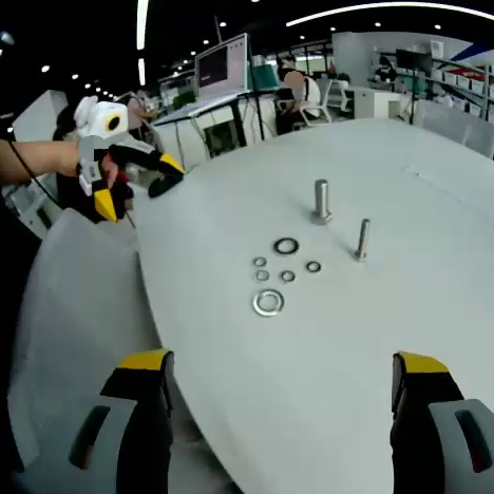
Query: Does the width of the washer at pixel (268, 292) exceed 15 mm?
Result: yep
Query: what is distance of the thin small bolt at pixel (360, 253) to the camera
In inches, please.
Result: 10.2 in
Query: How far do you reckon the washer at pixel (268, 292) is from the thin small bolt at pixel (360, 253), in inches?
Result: 4.8 in
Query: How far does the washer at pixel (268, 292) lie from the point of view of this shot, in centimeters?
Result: 25.4 cm
